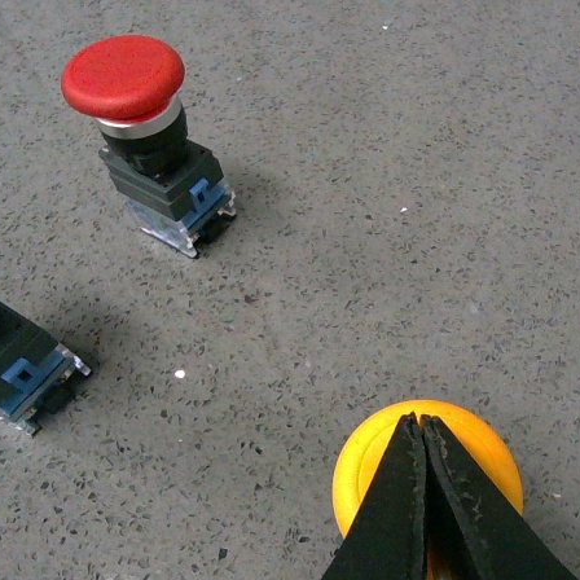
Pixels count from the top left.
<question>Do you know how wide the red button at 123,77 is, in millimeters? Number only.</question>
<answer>37</answer>
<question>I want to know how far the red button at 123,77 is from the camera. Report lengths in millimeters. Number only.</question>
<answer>161</answer>
